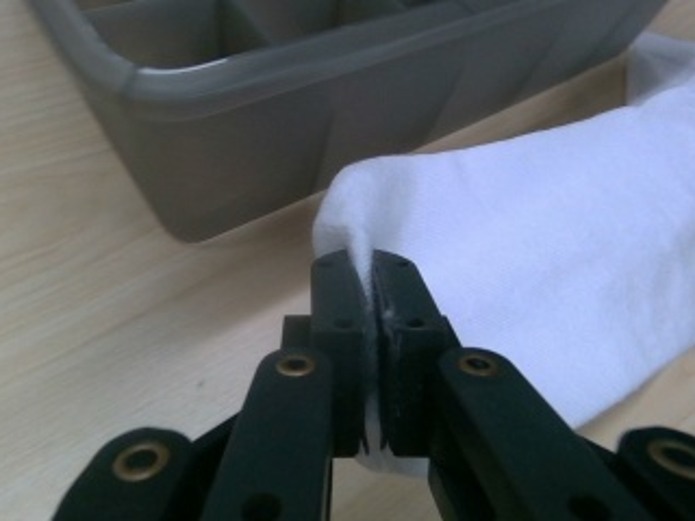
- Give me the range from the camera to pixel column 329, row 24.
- Somewhere near 21.7 cm.
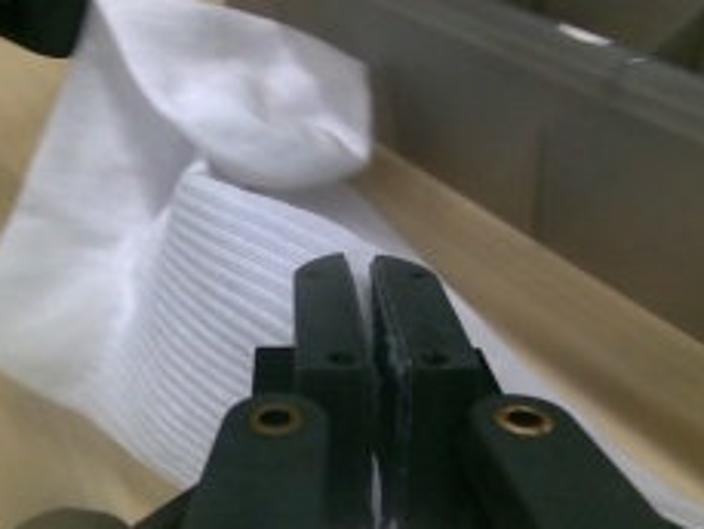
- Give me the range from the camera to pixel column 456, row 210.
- Somewhere near 22.6 cm.
